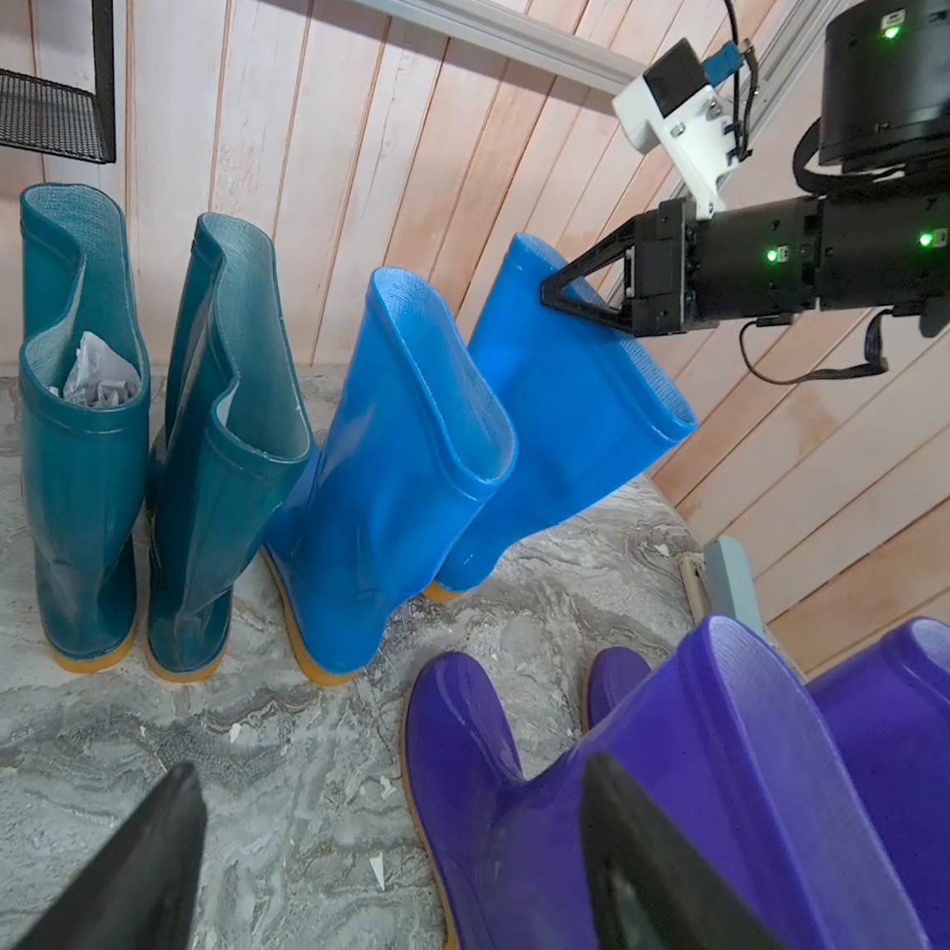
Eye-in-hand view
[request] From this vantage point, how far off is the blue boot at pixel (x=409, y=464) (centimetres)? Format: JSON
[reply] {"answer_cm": 29.7}
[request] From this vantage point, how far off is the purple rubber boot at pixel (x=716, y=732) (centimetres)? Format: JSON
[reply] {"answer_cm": 21.5}
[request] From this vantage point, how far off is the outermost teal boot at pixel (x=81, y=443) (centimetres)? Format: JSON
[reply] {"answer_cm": 22.4}
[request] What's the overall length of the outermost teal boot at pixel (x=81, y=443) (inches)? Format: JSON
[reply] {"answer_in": 11.2}
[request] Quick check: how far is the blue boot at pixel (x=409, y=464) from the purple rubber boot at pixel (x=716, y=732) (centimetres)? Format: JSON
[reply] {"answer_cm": 17.1}
